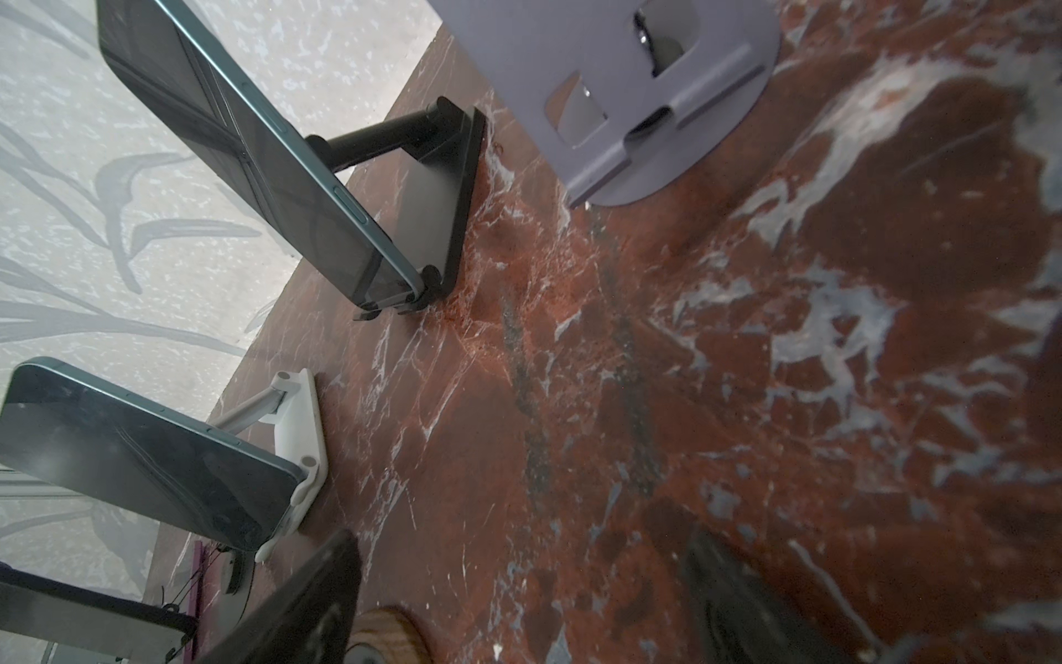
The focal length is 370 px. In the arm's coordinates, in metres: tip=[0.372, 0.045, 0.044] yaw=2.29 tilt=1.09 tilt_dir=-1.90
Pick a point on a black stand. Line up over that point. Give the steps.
Black stand: at (440, 134)
Going straight down, the gripper lands at: (591, 540)
Gap right in the picture: about -0.075 m
Gap up in the picture: about 0.210 m
Picture right, in the arm's axes = (cos(yaw), sin(yaw)) = (cos(2.29), sin(2.29)) = (-0.659, 0.752)
Picture up, in the arm's axes = (-sin(yaw), cos(yaw)) = (-0.752, -0.659)
Move = gap right * picture right + gap up * picture up = -0.075 * (-0.659, 0.752) + 0.210 * (-0.752, -0.659) = (-0.108, -0.195) m
New position = tip + move = (0.372, 0.045) + (-0.108, -0.195) = (0.264, -0.150) m
Length of the move = sqrt((-0.108)^2 + (-0.195)^2) = 0.223 m
Lined up to begin with (within 0.02 m)? 0.223 >= 0.02, so no
